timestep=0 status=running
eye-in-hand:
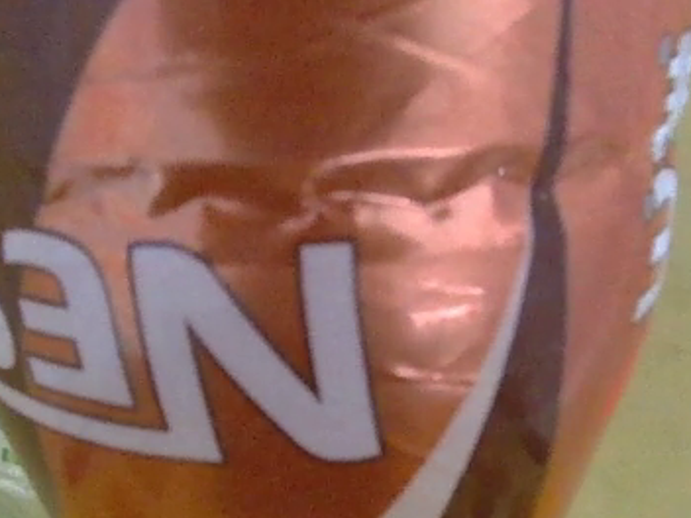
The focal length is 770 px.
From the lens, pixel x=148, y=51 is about 4.7 cm away.
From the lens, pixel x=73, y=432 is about 5.4 cm away.
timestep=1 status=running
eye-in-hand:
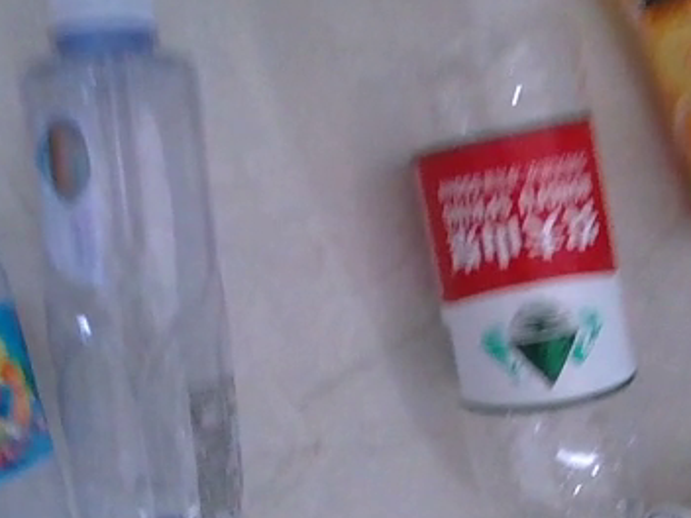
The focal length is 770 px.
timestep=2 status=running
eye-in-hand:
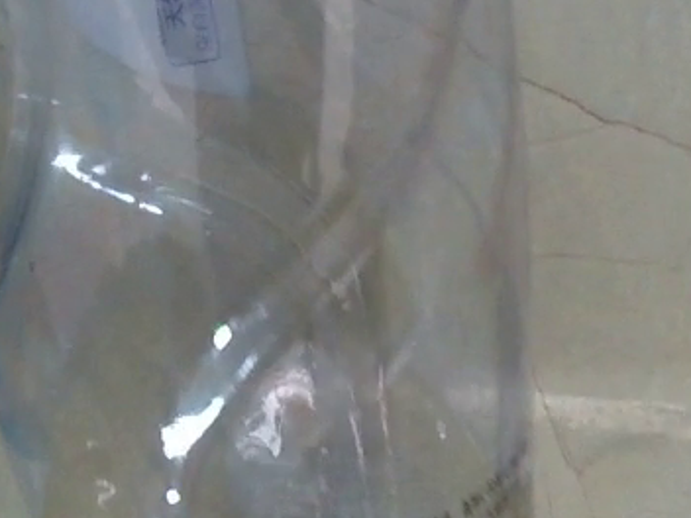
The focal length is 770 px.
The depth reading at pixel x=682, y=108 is 10.5 cm.
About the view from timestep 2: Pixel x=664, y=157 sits 10.7 cm from the camera.
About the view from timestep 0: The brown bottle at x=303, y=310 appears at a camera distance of 4.9 cm.
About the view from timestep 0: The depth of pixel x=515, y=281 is 5.2 cm.
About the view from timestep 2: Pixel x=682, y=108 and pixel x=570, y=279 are 2.7 cm apart.
